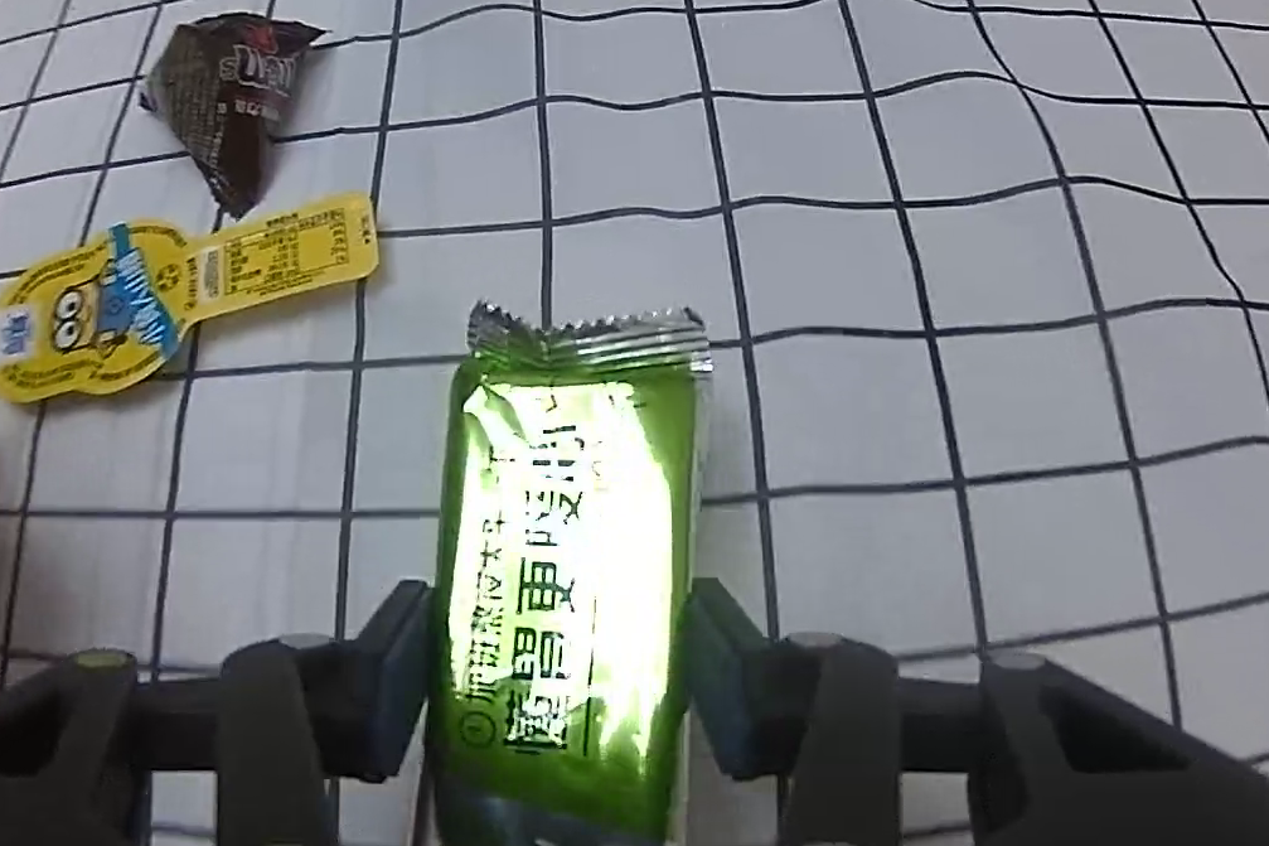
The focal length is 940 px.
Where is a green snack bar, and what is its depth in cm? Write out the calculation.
Pixel: (570, 488)
Opposite edges: (439, 573), (686, 593)
Apparent size = sqrt((686 - 439)^2 + (593 - 573)^2) = 248 px
True size: about 3.6 cm
Distance = focal length * true size / apparent size = 940 * 3.6 / 248 = 13.6 cm
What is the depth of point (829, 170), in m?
0.237
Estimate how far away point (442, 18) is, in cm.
27.4
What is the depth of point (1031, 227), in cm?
22.3
